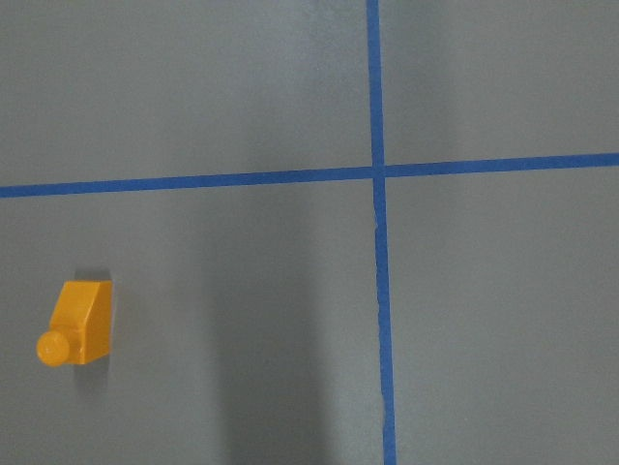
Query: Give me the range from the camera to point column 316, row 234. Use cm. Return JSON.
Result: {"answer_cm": 37.1}
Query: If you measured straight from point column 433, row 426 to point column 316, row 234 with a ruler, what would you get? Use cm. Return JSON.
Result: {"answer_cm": 18.1}
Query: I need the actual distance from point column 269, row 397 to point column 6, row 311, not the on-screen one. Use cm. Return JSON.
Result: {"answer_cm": 24.8}
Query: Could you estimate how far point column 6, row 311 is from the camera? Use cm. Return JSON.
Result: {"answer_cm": 39.8}
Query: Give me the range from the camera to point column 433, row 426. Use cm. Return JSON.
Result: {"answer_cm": 36.0}
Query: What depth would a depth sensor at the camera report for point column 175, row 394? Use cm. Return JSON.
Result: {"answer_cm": 38.1}
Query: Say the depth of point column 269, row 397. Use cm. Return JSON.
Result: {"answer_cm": 37.3}
